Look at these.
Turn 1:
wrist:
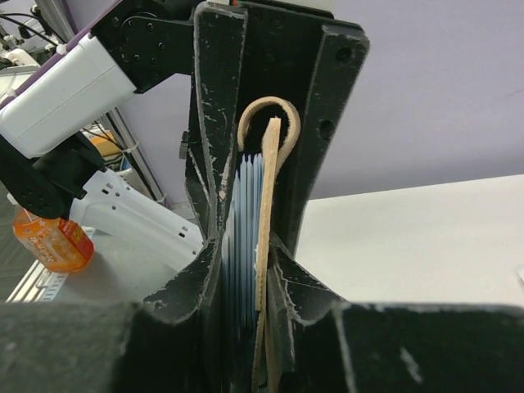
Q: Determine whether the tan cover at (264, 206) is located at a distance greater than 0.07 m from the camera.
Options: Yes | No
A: Yes
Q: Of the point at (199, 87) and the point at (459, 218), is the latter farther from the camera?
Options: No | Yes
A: Yes
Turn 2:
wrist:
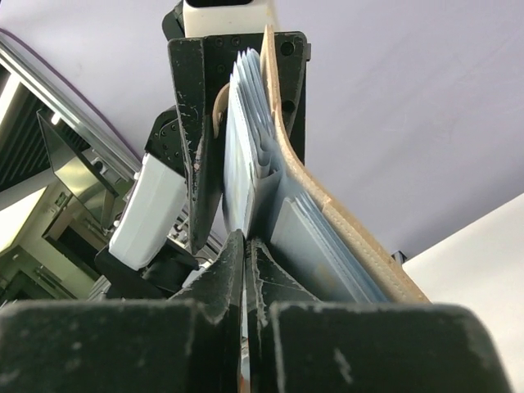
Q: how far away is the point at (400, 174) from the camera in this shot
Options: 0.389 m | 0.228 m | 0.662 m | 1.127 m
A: 0.662 m
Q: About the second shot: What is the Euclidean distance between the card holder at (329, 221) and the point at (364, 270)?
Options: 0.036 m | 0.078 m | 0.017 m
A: 0.017 m
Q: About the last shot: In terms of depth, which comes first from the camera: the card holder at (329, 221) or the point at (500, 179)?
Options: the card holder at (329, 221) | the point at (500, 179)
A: the card holder at (329, 221)
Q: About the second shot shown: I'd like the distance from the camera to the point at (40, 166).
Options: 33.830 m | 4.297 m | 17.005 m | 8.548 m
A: 4.297 m
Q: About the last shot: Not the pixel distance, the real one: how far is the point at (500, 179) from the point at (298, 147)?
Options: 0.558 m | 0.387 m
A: 0.558 m
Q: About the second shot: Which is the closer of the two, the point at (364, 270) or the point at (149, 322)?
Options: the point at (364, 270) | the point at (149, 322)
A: the point at (149, 322)
